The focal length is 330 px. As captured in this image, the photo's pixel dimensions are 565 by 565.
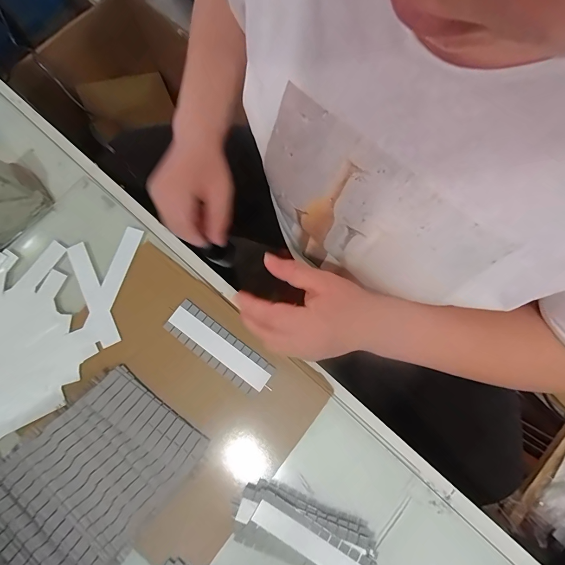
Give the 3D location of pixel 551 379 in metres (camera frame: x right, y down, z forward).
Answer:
(0.241, 0.087, 0.294)

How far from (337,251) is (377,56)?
0.543 ft

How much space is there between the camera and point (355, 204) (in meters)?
0.28

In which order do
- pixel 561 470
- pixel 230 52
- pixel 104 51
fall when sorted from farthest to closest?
pixel 104 51 > pixel 561 470 > pixel 230 52

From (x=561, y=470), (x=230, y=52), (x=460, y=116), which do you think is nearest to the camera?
(x=460, y=116)

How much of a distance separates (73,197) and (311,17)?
33.4 centimetres

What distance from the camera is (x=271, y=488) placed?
32.4 cm

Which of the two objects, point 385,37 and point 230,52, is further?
point 230,52

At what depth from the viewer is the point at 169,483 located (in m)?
0.31

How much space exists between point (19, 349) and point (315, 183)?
1.173ft

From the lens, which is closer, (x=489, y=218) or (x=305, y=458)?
(x=489, y=218)

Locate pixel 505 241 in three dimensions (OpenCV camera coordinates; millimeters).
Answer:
(150, -28, 222)

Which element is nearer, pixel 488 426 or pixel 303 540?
pixel 303 540

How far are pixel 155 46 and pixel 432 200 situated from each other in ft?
3.35

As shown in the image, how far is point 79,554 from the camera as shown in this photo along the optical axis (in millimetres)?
278

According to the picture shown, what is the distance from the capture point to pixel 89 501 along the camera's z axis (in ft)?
0.97

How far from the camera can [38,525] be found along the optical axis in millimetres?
280

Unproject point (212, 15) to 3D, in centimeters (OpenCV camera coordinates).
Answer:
(-7.6, -28.8, 35.5)

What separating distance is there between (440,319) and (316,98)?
0.22 meters

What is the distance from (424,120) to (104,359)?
1.209 feet

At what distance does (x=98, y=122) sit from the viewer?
2.937ft

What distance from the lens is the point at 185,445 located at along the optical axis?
33.0cm

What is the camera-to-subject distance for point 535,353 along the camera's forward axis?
0.29 meters
